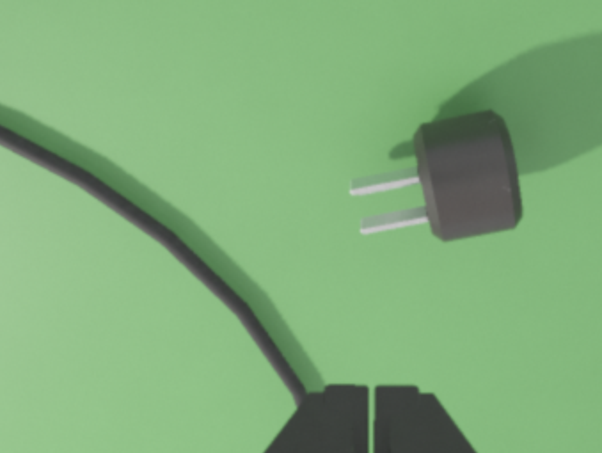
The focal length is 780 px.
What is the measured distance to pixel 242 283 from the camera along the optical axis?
25.5cm

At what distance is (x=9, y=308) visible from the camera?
0.871 ft

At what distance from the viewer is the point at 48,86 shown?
0.223 meters

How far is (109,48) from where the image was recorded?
21.6cm

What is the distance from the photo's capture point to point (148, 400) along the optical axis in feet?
0.931

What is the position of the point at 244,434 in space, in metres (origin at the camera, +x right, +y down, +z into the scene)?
(-0.020, 0.075, 0.290)

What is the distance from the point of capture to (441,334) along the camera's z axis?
0.261m

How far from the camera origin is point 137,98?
22.3 cm

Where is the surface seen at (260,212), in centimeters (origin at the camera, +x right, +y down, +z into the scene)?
(-1.2, -0.4, 24.0)

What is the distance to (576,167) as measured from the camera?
0.225 metres
